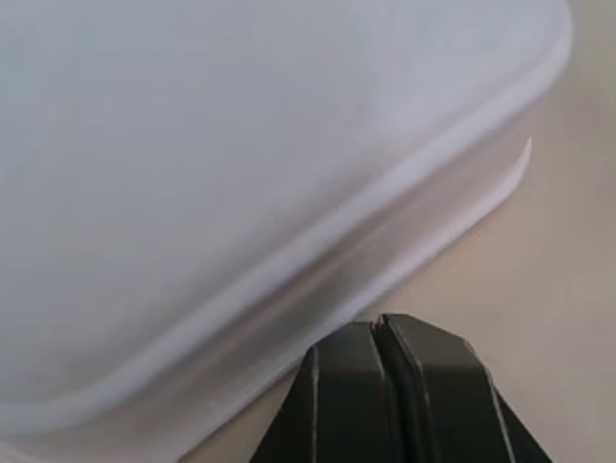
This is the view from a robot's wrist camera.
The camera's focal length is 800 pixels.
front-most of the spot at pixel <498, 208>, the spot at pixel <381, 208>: the spot at pixel <381, 208>
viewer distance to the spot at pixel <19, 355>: 8 cm
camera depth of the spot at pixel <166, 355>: 8 cm
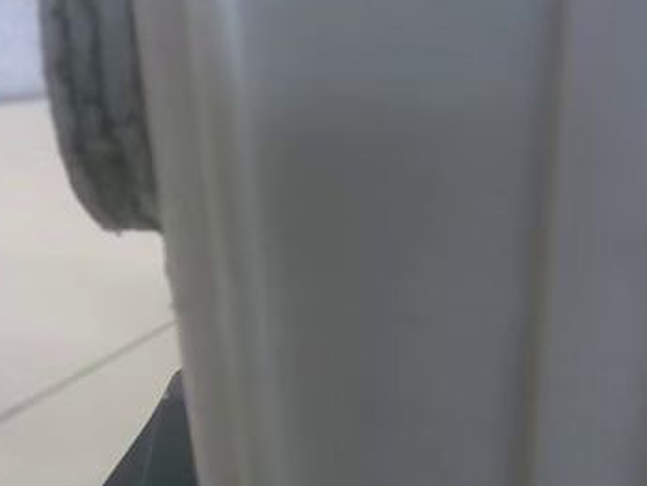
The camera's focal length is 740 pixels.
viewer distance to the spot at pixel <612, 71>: 5 cm
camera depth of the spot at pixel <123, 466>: 7 cm
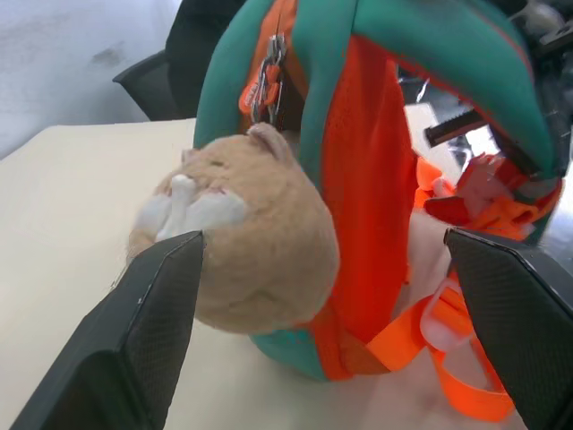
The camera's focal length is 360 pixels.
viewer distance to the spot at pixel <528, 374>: 7 cm
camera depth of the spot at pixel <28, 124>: 75 cm
